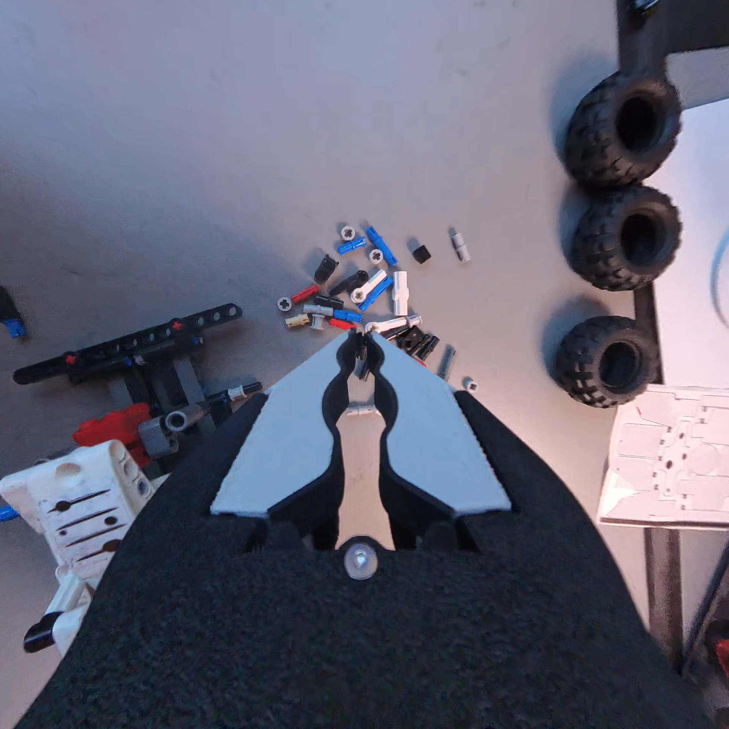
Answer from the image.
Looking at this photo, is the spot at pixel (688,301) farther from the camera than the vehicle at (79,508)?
yep
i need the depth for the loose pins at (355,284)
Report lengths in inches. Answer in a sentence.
The distance from the camera to the loose pins at (355,284) is 6.6 in.
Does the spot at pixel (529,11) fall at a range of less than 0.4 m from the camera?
yep
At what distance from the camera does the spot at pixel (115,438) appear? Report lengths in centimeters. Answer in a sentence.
The z-distance from the camera to the spot at pixel (115,438) is 10.9 cm.
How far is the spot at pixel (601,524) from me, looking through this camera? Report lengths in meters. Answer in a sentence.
The spot at pixel (601,524) is at a depth of 0.224 m.
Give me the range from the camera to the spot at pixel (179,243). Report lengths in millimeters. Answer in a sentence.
From the viewpoint of this photo, the spot at pixel (179,243) is 155 mm away.
